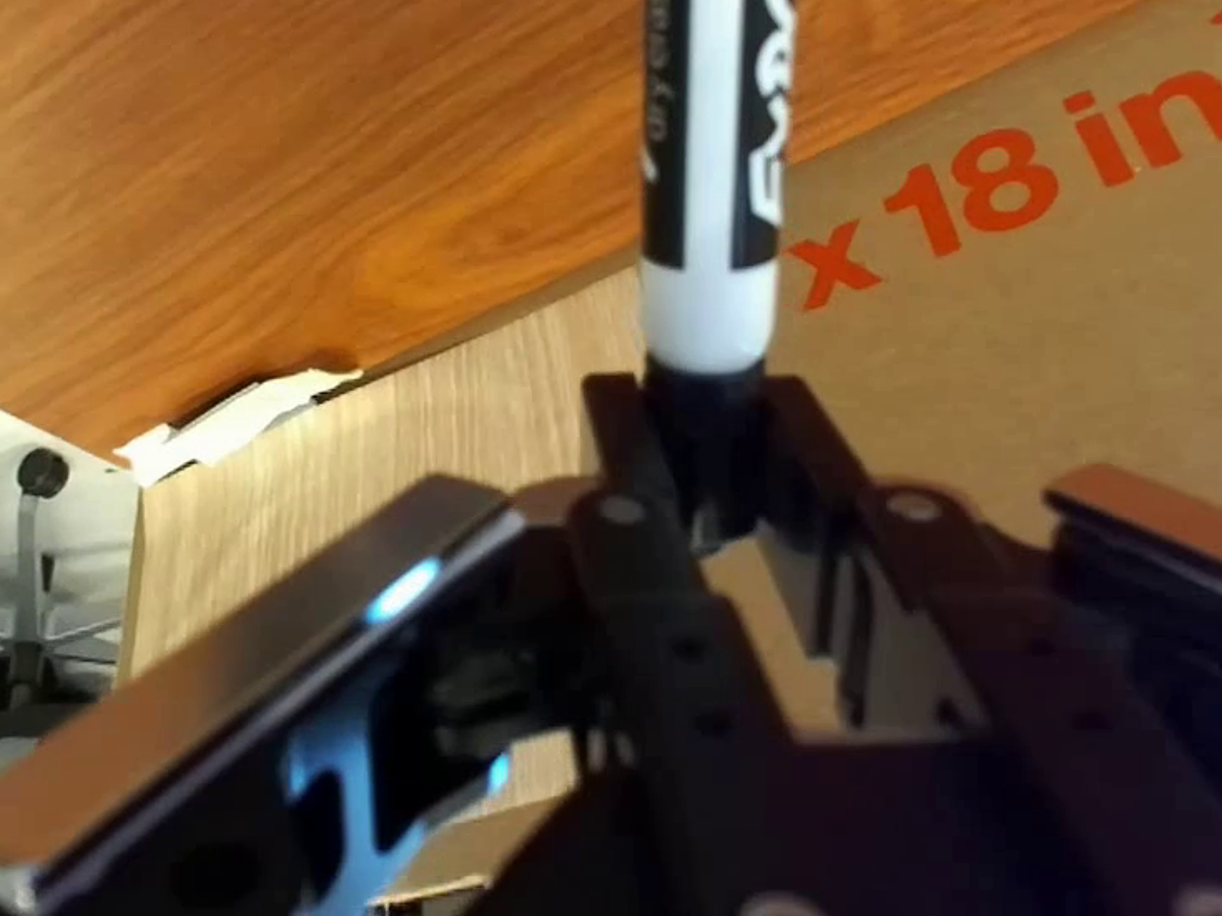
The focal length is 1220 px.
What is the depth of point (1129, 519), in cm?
12.0
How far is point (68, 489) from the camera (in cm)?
198.9
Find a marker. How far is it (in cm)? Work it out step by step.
Location: (725, 112)
Opposite edges: (646, 45), (792, 52)
Apparent span = sqrt((792 - 646)**2 + (52 - 45)**2) = 146 px
Real span ~ 1.7 cm
Distance = focal length * real span / apparent span = 1220 * 1.7 / 146 = 14.2 cm
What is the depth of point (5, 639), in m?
2.165
